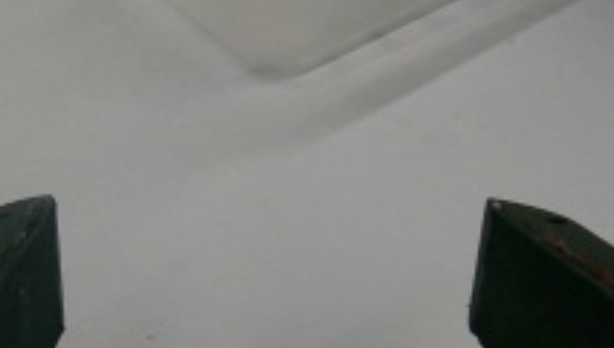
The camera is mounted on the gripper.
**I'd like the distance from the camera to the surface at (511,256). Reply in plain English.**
Somewhere near 96 millimeters.

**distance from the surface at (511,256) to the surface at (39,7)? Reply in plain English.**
It comes to 290 millimeters.

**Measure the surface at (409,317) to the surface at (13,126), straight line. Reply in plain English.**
I'd say 177 millimeters.

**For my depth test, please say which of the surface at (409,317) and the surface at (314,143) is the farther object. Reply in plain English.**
Probably the surface at (314,143).

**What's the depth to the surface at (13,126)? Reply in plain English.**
I'd estimate 254 millimeters.

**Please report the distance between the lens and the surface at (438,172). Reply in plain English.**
It's roughly 263 millimeters from the lens.

